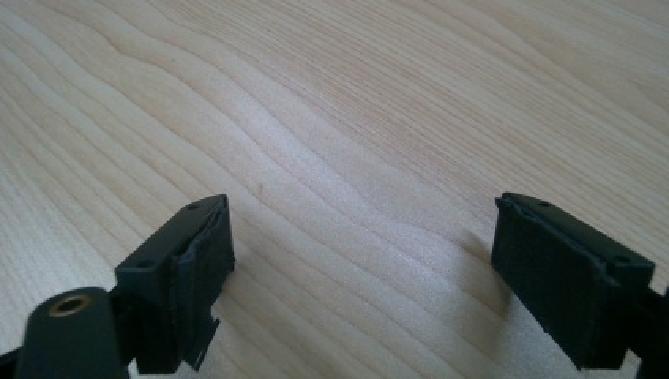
Is the surface at (120, 187) more remote from the camera than the surface at (101, 67)?
(1) Yes (2) No
Answer:
2
Which has the larger depth value, the surface at (513, 359) or the surface at (530, 183)?
(1) the surface at (513, 359) (2) the surface at (530, 183)
Answer:
2
What's the depth to the surface at (592, 21)?
(1) 1.8 in (2) 0.9 in (3) 3.3 in (4) 6.3 in
Answer:
4
For this image, determine the depth of the surface at (412, 267).
(1) 3.0 in (2) 9.5 in (3) 6.5 in (4) 4.4 in
Answer:
4
What's the distance to the surface at (185, 168) from the camera position?
(1) 7.3 in (2) 10.8 in (3) 4.9 in (4) 3.4 in
Answer:
3
The surface at (101, 67) from the surface at (412, 267), distance?
(1) 0.7 in (2) 1.4 in (3) 2.9 in (4) 6.0 in
Answer:
4
